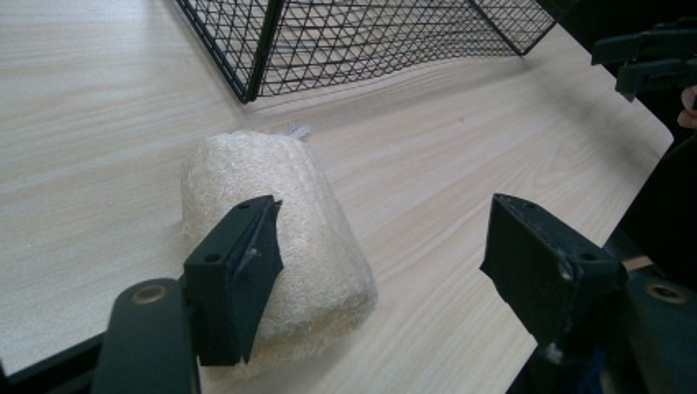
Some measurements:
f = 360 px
How far away does the loofah sponge near 247,173 sit from the point where this was shot, in millimetres? Digits only.
121
From this vantage point, how far off is the surface at 288,240, in millimetres? Digits only.
111
how far away is the surface at 385,334 from the camera in this shot
In millimetres, please. Digits only.
175
What is the depth value of the surface at 461,327, in millimetres? Digits only.
195
Work out how far the surface at 79,273 is from the camera's viewpoint. In millimetres, please. Digits only.
136
Is the surface at 350,375 nearer to the camera than the surface at 431,36, or the other way round?
surface at 350,375
In three-dimensional space, how far apart are the loofah sponge near 247,173 and the surface at 461,327, in millimetres? Digits only.
145
